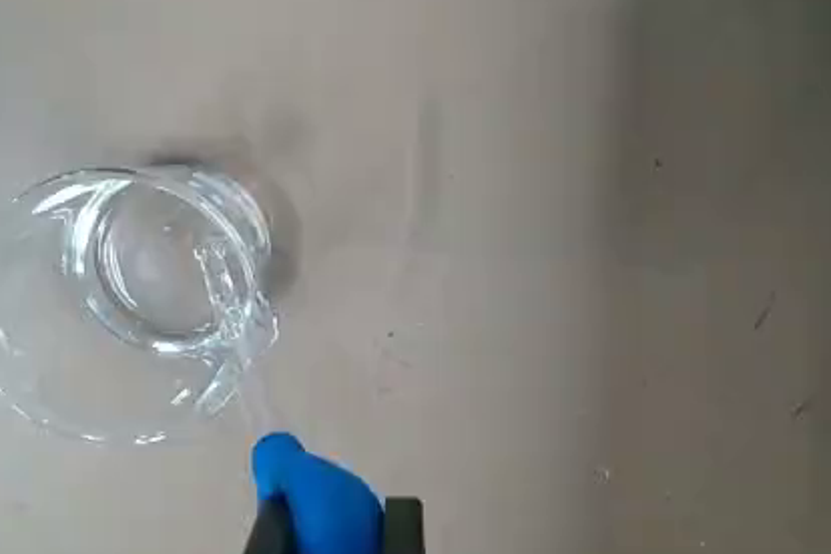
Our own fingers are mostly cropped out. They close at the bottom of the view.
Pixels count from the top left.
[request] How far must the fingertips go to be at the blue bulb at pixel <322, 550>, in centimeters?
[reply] 1.9
